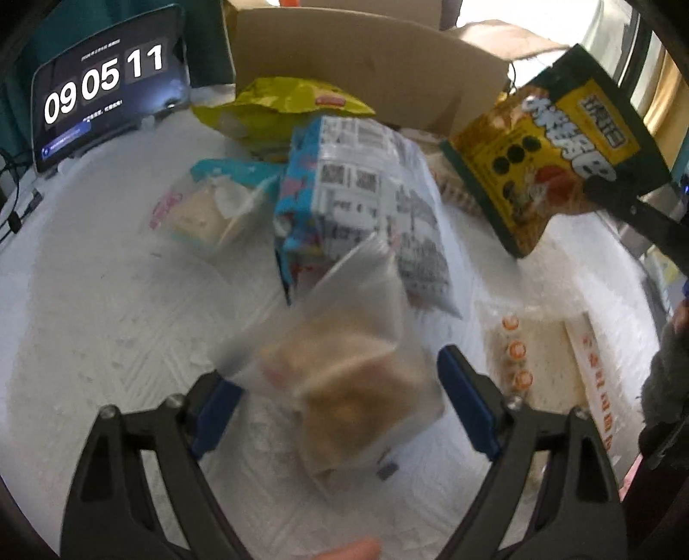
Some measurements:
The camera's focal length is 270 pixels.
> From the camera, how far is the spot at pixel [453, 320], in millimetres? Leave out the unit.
141
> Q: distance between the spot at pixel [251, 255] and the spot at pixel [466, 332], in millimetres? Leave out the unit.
131
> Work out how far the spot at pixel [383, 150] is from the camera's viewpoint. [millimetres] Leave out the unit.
116
